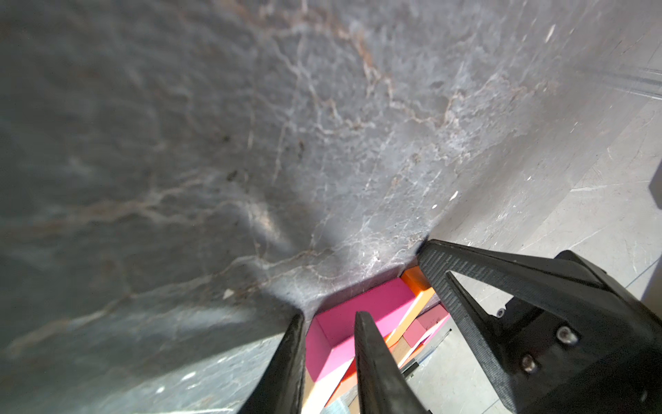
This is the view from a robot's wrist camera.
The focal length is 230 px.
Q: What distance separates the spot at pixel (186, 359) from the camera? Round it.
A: About 7 centimeters from the camera.
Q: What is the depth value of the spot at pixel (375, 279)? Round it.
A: 12 centimeters or so.
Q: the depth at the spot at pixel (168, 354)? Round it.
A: I'd say 6 centimeters.
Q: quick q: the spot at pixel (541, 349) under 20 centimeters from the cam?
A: Yes
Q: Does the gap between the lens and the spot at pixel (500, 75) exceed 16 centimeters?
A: No
